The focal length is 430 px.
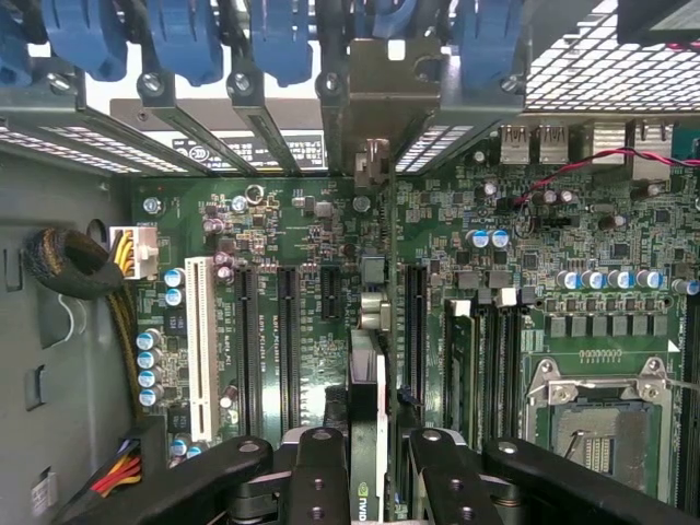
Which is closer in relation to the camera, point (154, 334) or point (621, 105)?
point (621, 105)

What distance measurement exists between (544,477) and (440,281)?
0.13 meters

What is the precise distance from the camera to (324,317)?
8.28 inches

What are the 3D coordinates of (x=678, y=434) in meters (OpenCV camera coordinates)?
(0.172, 0.087, 0.222)

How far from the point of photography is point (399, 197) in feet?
0.69

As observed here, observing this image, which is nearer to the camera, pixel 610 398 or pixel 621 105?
pixel 621 105

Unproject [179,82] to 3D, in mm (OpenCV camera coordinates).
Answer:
(-38, -42, 97)

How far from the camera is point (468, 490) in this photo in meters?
0.08

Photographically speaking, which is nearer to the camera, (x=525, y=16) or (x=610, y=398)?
(x=525, y=16)

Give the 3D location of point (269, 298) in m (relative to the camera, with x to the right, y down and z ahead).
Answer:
(-0.039, 0.015, 0.211)

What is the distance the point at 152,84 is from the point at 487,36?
0.07m

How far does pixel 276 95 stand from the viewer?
0.331 feet

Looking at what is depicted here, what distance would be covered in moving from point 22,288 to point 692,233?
0.968 ft

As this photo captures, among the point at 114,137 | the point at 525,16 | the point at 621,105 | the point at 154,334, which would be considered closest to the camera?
the point at 525,16

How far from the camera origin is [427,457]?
9.4 centimetres

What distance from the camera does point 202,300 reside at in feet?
0.66

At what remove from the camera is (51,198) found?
6.31 inches

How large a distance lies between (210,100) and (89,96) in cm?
2.8

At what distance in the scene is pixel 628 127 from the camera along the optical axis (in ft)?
0.60

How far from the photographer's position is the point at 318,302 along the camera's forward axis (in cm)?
21.3

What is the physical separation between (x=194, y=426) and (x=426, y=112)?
0.576 ft

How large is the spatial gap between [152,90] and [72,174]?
0.10 metres

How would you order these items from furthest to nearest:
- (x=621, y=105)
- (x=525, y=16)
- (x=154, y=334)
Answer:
(x=154, y=334) → (x=621, y=105) → (x=525, y=16)
